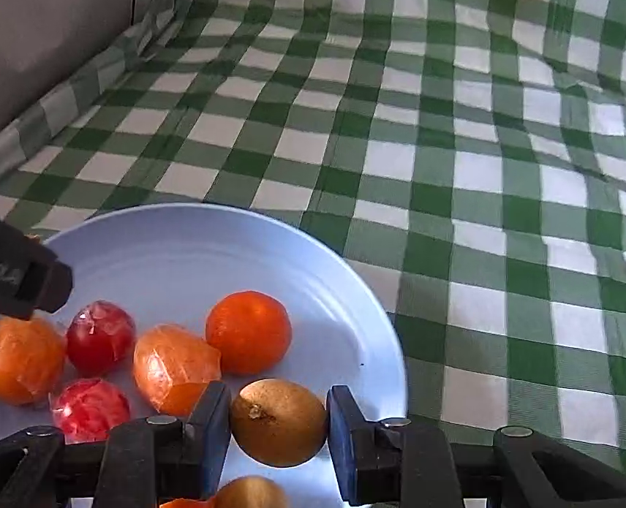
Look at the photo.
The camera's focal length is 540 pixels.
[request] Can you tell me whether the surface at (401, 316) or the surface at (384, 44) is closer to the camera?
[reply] surface at (401, 316)
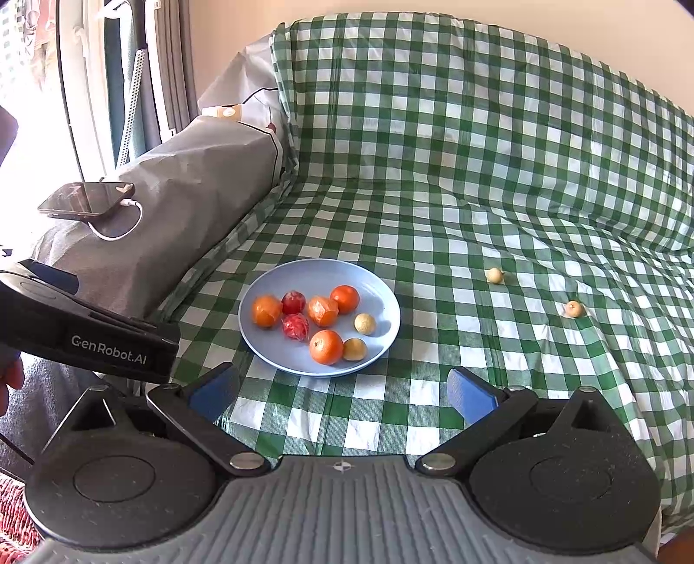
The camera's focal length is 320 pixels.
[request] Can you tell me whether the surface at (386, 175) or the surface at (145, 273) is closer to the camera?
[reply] surface at (145, 273)
